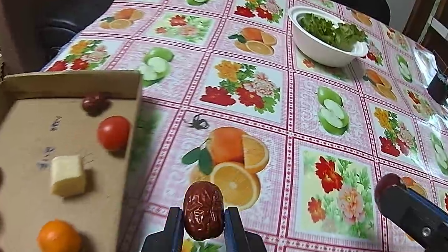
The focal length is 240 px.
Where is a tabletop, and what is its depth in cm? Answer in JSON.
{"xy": [292, 116], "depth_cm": 26.5}
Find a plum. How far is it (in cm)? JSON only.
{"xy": [388, 184], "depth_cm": 10.6}
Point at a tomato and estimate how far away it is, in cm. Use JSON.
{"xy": [114, 132], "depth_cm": 19.9}
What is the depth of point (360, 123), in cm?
26.7
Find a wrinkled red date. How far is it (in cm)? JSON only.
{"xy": [204, 216], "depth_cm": 11.2}
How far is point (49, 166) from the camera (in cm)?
19.7
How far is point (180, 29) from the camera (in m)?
0.357
